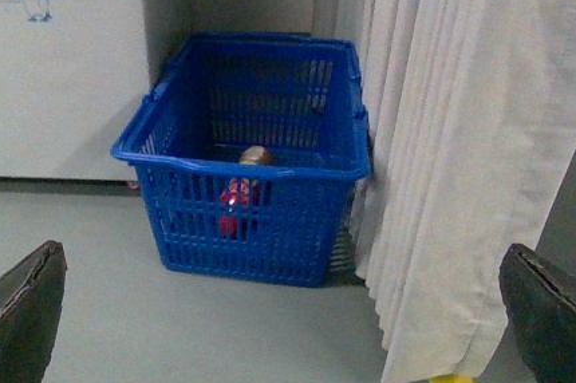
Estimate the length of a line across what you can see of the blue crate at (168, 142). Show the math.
Real size ≈ 32.2 cm
Edge pixels: (120, 137), (368, 169)
Apparent size = √((368 − 120)² + (169 − 137)²) = 250 px
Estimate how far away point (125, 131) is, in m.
0.716
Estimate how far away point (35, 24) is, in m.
0.762
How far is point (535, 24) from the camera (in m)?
0.401
